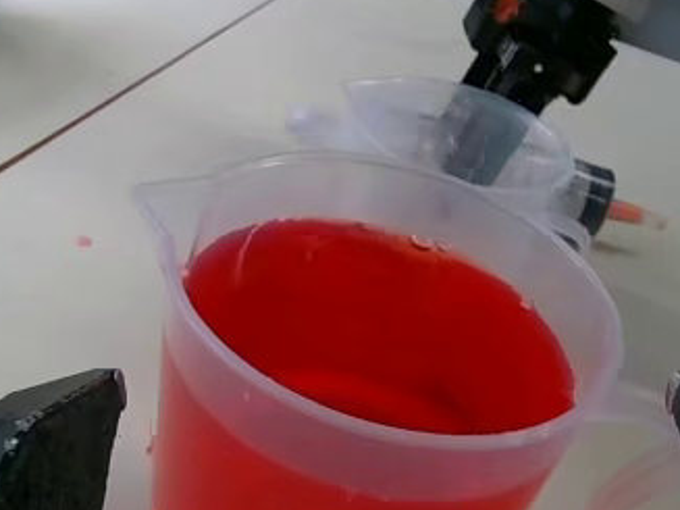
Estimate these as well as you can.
Query: From this vantage point, how far off is the point at (x=381, y=288), in cm? Round it. Format: JSON
Result: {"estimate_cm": 21}
Query: What depth does the camera see the point at (x=275, y=225) at, in cm? Round it. Format: JSON
Result: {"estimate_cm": 19}
Query: Would you say the point at (x=599, y=248) or the point at (x=211, y=215) is farther from the camera? Format: JSON
Result: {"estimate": "point at (x=599, y=248)"}
Query: Camera-to-point at (x=292, y=465) range, in cm? Round it. Format: JSON
Result: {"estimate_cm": 14}
Query: Estimate the extra distance from the camera to the point at (x=25, y=7) compared with the point at (x=414, y=304). Give it in cm. Round it. Format: JSON
Result: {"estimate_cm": 27}
Query: distance from the point at (x=292, y=465) to the point at (x=599, y=248), in cm? Round it. Format: JSON
Result: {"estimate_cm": 30}
Query: For the log: distance between the point at (x=25, y=7) and the point at (x=211, y=215), in cm? Round it. Format: JSON
Result: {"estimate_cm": 36}
